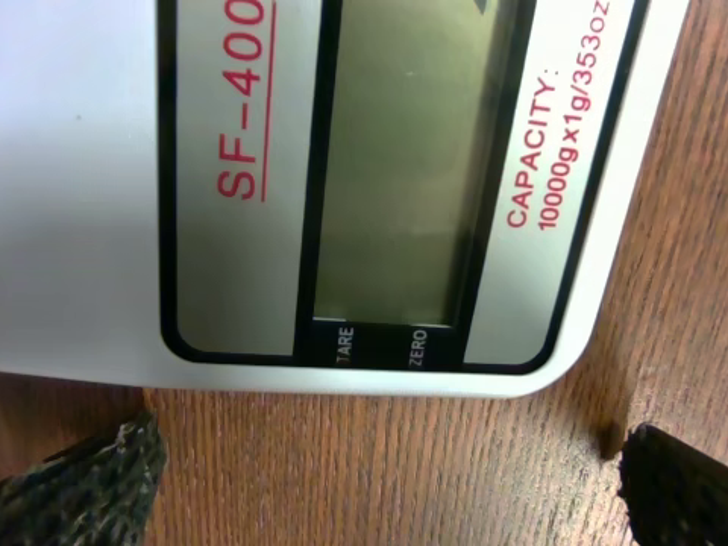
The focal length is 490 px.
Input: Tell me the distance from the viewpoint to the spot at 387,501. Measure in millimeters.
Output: 104 mm.
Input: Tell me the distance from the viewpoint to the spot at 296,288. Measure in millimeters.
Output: 66 mm.
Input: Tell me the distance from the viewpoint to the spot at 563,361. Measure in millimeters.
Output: 74 mm.
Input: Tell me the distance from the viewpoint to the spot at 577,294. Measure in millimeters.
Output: 70 mm.
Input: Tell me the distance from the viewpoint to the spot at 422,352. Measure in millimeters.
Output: 71 mm.
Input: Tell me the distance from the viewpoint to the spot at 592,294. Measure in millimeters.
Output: 71 mm.
